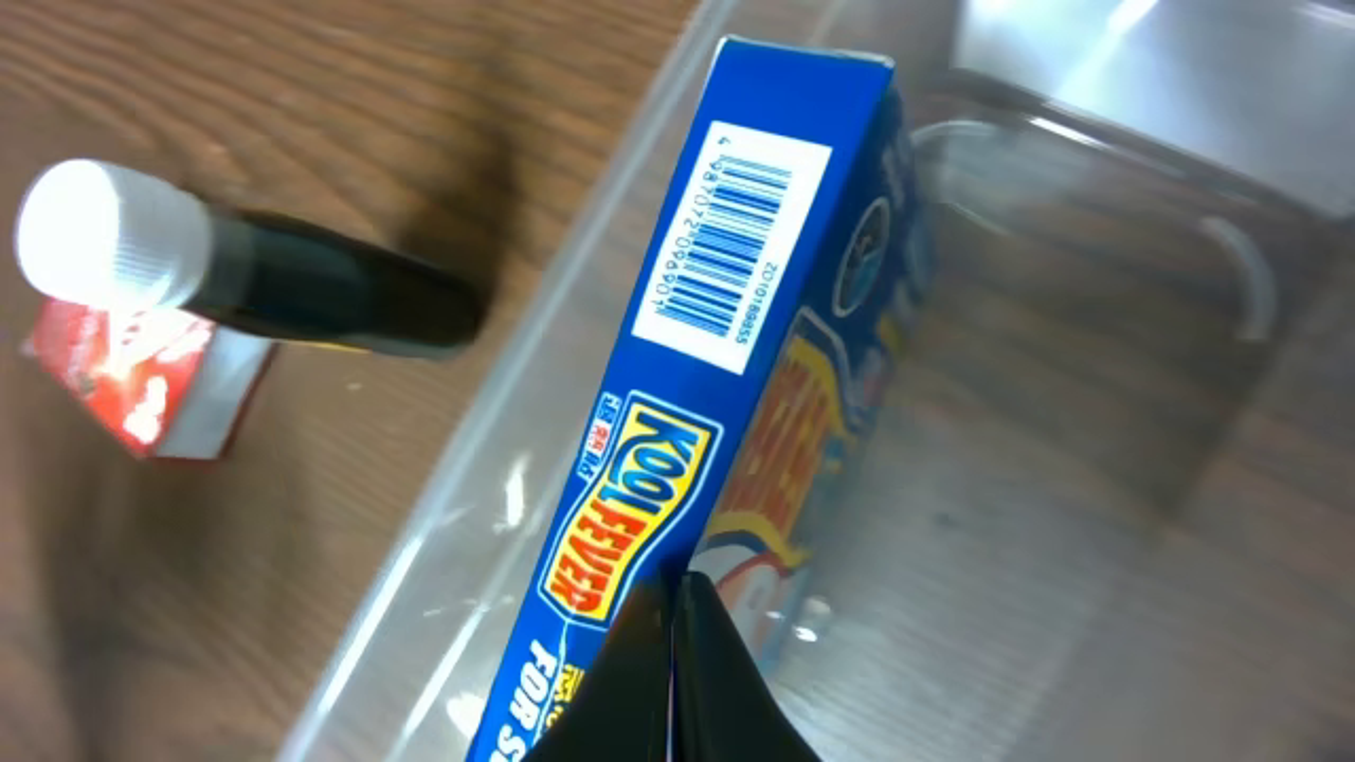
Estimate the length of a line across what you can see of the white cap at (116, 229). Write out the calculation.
Actual size ≈ 2.9 cm
Opposite edges: (97, 306), (131, 171)
Size in the image = √((131 - 97)² + (306 - 171)²) = 139 px
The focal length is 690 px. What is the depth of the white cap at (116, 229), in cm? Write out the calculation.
Depth = focal length · actual size / size in the image = 690 · 2.9 / 139 = 14.4 cm
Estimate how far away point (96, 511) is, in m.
0.294
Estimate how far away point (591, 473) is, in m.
0.097
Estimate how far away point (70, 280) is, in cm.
13.9
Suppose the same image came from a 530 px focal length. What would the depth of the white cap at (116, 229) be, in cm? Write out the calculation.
Depth = focal length · actual size / size in the image = 530 · 2.9 / 139 = 11.1 cm
